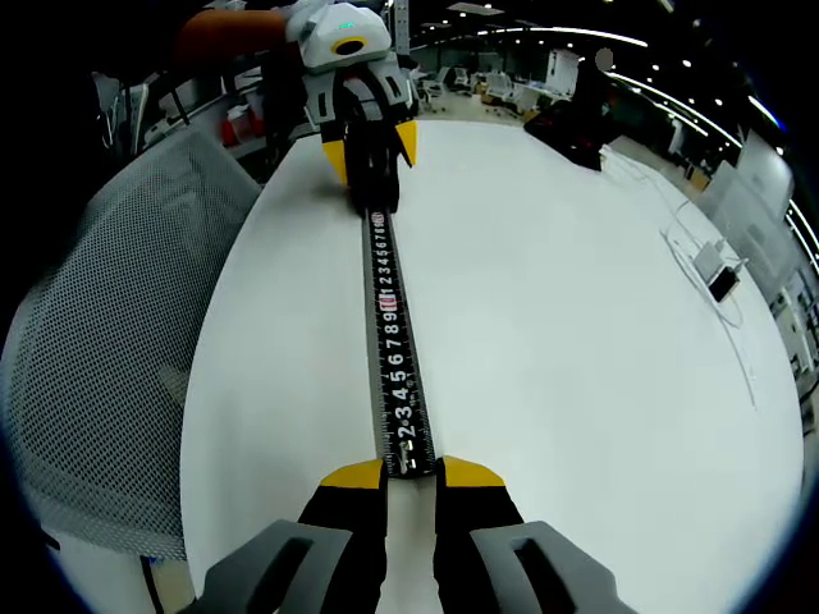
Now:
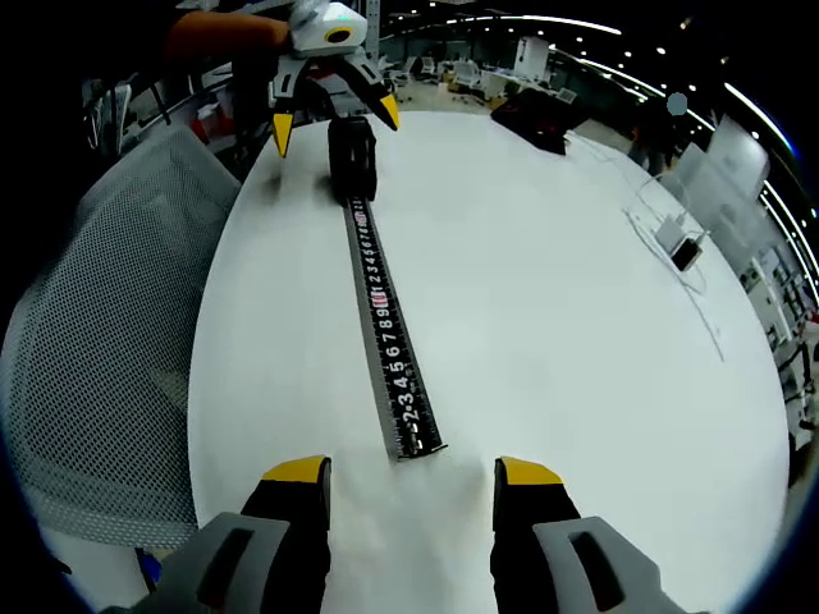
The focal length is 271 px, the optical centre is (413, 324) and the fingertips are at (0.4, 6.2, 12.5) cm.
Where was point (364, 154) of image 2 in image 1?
[384, 161]
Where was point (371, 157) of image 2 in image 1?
[393, 165]
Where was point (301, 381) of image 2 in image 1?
[301, 387]
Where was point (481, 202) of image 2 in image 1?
[511, 220]
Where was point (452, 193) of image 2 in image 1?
[480, 208]
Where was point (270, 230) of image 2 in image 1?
[283, 240]
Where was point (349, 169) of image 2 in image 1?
[368, 176]
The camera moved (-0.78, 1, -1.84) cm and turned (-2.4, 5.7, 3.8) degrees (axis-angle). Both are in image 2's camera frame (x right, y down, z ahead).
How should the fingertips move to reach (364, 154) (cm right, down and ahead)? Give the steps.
Match in image 1: (384, 161)
Lens distortion: too large to triangulate
Depth ≈ 23.4 cm
Right of the camera ≈ -5.0 cm
Down from the camera ≈ -17.4 cm
From the fingertips = (right, down, depth) − fingertips = (-5.0, -17.4, 23.4) − (0.4, 6.2, 12.5) = (-5.4, -23.6, 10.9) cm
Is that point where the fingertips would close? no
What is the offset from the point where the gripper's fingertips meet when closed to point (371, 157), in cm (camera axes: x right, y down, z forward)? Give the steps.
Match in image 1: (393, 165)
Lens distortion: too large to triangulate
Depth ≈ 24.2 cm
Right of the camera ≈ -4.3 cm
Down from the camera ≈ -17.4 cm
From the fingertips = (right, down, depth) − fingertips = (-4.3, -17.4, 24.2) − (0.4, 6.2, 12.5) = (-4.7, -23.6, 11.7) cm
Is that point where the fingertips would close? no
